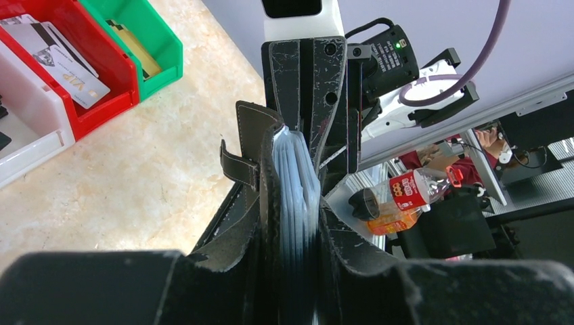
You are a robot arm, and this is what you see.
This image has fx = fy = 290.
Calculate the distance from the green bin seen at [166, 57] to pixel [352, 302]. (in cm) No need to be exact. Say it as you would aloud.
fifty-seven centimetres
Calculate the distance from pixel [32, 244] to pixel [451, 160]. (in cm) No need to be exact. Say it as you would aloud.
one hundred fifteen centimetres
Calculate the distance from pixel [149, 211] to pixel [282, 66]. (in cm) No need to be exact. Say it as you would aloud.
thirty-five centimetres
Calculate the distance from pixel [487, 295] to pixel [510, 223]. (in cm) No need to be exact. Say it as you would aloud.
five hundred seventeen centimetres
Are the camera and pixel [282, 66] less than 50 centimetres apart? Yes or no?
yes
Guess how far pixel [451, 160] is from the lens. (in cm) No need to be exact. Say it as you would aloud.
one hundred six centimetres
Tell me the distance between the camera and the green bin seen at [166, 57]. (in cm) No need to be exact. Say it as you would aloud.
fifty-three centimetres
